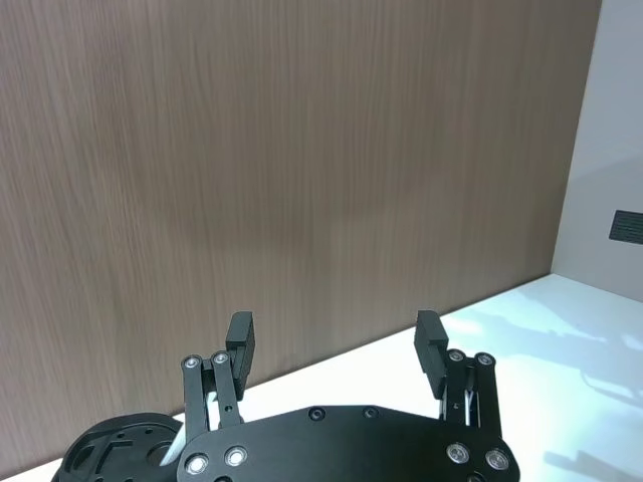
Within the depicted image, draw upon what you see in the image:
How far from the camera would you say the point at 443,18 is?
1.437 feet

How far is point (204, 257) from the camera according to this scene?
1.267 feet

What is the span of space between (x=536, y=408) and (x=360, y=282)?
0.241m

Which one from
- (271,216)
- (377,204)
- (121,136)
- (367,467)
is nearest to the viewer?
(367,467)

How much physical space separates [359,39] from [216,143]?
181 millimetres

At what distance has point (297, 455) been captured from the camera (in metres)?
0.113

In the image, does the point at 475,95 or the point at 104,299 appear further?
the point at 475,95

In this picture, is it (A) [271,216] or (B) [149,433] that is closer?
(B) [149,433]

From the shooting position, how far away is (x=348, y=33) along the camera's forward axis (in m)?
0.391

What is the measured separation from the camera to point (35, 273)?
0.313 meters

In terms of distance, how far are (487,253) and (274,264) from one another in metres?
0.382

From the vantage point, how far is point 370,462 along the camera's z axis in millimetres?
110

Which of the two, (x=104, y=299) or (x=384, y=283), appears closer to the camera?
(x=104, y=299)

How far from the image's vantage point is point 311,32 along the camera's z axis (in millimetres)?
372

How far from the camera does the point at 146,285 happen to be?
1.192 feet

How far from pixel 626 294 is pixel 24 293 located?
0.821 meters

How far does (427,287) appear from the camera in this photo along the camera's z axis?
1.915 feet

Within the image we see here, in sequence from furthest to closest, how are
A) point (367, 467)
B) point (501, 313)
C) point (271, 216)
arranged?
point (501, 313) → point (271, 216) → point (367, 467)

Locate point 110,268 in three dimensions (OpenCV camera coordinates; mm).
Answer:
(-183, 22, 342)

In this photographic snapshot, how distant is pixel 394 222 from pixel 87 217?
340mm

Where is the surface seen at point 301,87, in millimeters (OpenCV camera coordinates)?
(-18, -152, 386)

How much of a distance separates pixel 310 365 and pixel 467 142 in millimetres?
358

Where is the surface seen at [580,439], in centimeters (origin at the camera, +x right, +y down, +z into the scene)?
(26.1, 19.8, 39.3)
